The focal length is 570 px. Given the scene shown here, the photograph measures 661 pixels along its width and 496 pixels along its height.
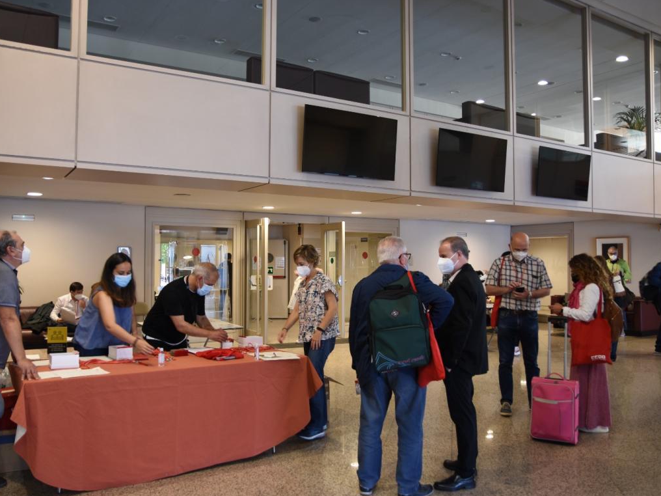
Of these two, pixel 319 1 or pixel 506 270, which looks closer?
pixel 506 270

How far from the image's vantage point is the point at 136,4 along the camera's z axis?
6087mm

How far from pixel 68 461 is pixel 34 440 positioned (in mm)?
255

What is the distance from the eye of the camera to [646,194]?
9699mm

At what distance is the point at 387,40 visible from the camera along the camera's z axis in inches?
281

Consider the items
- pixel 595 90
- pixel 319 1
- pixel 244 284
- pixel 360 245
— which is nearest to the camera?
pixel 319 1

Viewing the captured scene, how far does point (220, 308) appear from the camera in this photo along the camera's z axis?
1088 centimetres

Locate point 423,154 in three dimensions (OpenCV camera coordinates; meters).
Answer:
(1.08, -1.09, 6.67)

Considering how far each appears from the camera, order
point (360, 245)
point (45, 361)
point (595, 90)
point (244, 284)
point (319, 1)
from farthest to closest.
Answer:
1. point (360, 245)
2. point (244, 284)
3. point (595, 90)
4. point (319, 1)
5. point (45, 361)

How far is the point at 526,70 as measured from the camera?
871cm

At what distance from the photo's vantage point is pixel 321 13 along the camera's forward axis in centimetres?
714

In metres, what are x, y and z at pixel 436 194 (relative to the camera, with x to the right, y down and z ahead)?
(1.26, -0.64, 6.79)

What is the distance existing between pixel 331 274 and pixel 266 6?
6346mm

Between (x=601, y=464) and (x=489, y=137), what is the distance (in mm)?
4213

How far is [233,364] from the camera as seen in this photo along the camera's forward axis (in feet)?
13.6

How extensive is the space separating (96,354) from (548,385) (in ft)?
12.0

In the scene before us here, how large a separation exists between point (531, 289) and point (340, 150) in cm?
232

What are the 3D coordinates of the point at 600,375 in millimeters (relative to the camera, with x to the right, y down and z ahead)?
(2321, 1095, 4961)

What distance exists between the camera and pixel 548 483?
12.8 feet

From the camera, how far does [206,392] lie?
4.02 meters

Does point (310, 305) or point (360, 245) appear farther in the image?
point (360, 245)

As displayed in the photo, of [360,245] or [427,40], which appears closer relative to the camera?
[427,40]

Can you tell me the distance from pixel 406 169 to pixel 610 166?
4379mm
